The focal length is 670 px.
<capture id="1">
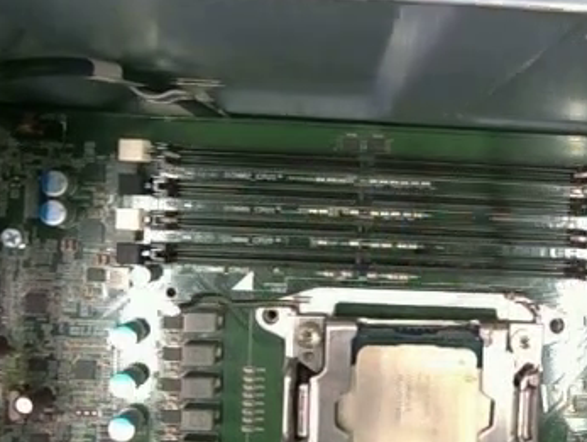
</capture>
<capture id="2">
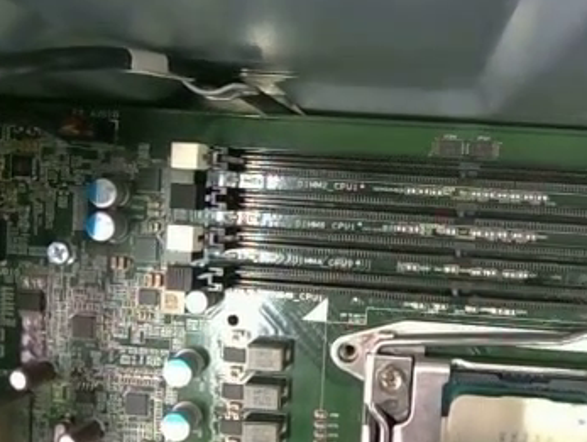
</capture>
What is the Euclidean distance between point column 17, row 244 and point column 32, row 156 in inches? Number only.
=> 1.0
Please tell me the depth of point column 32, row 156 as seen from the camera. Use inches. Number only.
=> 7.8
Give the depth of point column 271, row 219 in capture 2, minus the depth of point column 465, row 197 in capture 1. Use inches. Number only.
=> -1.3
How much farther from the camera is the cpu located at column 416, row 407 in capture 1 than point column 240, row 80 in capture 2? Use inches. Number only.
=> 1.9
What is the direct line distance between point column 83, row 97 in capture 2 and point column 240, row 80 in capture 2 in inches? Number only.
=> 1.9
